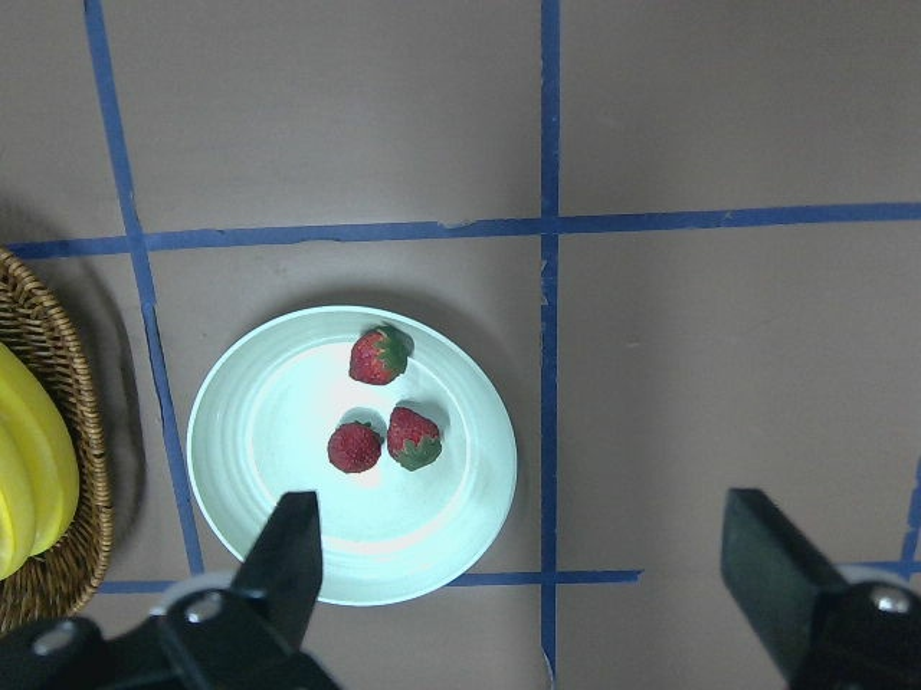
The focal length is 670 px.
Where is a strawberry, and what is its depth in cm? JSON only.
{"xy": [413, 437], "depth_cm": 38.6}
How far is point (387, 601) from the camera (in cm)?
43.0
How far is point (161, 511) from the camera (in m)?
0.44
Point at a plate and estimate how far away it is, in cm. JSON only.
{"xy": [400, 531], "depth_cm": 43.6}
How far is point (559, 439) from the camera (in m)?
0.42
